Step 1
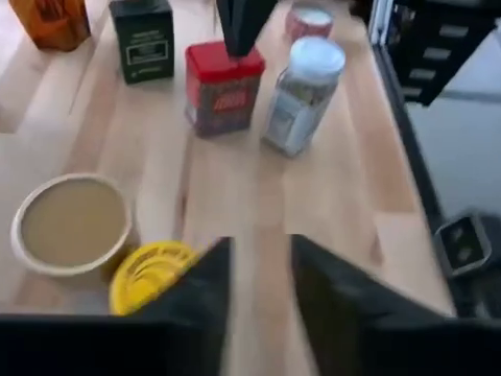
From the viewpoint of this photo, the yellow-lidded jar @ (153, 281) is 155 mm away.
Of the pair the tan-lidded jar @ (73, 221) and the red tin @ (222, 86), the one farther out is the red tin.
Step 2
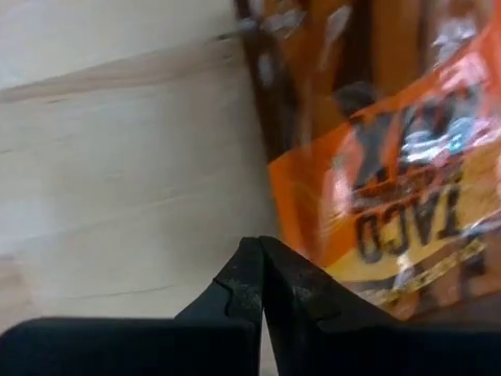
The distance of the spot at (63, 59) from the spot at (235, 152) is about 49 mm.
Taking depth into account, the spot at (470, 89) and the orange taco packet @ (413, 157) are 22 mm apart.
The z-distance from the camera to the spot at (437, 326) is 36 mm.
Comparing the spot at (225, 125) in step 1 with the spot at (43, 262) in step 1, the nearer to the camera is the spot at (43, 262) in step 1.
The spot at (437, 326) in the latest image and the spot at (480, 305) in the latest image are 94 mm apart.
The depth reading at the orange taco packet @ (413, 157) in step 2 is 95 mm.
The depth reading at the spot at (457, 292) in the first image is 299 mm.
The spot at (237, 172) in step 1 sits 331 mm from the camera.
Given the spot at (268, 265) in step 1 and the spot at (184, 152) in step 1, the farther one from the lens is the spot at (184, 152) in step 1.
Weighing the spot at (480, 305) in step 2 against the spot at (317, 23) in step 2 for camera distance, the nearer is the spot at (317, 23) in step 2.
